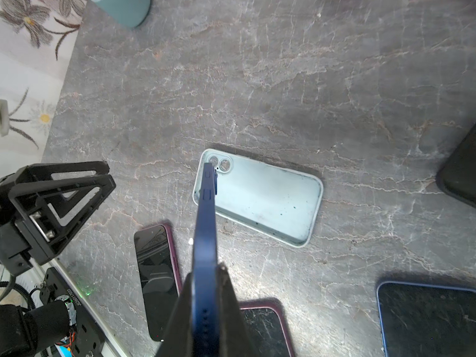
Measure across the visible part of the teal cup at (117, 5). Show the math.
Real size ≈ 8.5 cm
Edges: (97, 5), (149, 5)
Size in pixels = 149 − 97 = 52 px
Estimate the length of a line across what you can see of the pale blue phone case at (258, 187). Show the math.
Real size ≈ 7.5 cm
Edges: (247, 226), (265, 163)
Size in pixels = √((265 − 247)² + (226 − 163)²) = 66 px
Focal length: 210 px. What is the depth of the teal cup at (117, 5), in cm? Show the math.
Depth = focal length × real size / size in pixels = 210 × 8.5 / 52 = 34.3 cm
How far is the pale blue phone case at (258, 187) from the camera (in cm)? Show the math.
Depth = focal length × real size / size in pixels = 210 × 7.5 / 66 = 23.9 cm
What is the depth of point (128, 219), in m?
0.363
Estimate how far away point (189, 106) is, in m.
0.321
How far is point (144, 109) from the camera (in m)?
0.368
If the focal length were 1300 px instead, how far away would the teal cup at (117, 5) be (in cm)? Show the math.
Depth = focal length × real size / size in pixels = 1300 × 8.5 / 52 = 212.5 cm
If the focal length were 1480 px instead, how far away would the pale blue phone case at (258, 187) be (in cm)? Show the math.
Depth = focal length × real size / size in pixels = 1480 × 7.5 / 66 = 168.2 cm
